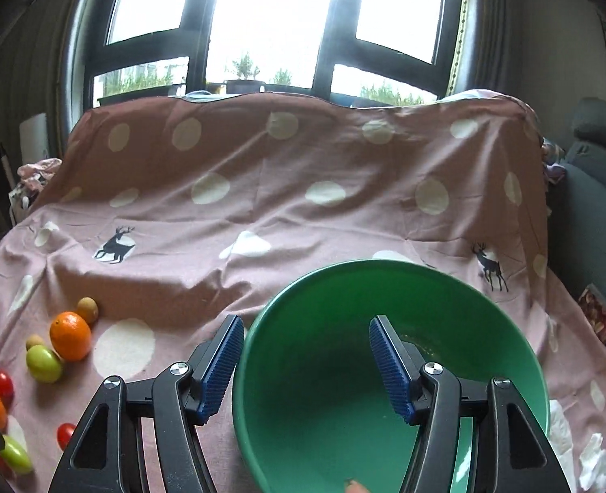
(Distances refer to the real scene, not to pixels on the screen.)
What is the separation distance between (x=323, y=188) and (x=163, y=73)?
110.3 cm

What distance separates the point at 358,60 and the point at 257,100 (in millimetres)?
778

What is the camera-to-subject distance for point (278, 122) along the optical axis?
0.455 meters

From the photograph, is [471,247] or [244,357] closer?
[244,357]

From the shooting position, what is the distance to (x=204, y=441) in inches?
4.10

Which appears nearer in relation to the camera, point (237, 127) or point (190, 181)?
point (190, 181)

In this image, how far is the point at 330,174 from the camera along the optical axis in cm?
44.1

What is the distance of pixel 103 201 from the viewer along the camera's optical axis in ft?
1.260

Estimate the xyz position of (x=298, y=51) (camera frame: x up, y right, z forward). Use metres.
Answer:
(0.917, -0.029, 0.912)

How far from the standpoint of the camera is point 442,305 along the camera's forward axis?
184 millimetres

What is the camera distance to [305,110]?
469 millimetres

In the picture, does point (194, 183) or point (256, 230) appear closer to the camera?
point (256, 230)

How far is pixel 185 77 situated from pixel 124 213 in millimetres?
943

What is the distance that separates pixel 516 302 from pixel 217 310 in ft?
1.402

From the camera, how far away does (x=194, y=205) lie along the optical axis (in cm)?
37.3

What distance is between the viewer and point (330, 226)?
1.227 ft

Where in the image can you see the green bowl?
(514, 322)

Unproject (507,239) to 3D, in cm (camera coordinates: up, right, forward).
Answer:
(1.7, 37.5, 34.6)
